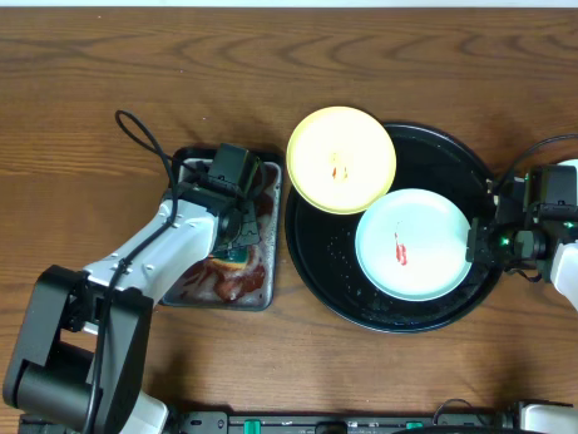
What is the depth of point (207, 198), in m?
0.648
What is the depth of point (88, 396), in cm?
45.0
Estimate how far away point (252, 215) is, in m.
0.827
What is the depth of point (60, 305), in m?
0.454
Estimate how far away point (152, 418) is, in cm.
65.4
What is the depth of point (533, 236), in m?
0.642
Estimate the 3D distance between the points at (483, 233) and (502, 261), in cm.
4.6
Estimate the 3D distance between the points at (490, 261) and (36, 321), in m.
0.590
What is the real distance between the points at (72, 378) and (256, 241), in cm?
39.6
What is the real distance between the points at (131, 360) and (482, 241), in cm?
52.4
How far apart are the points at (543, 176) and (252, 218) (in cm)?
39.0
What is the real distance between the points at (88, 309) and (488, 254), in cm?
54.5
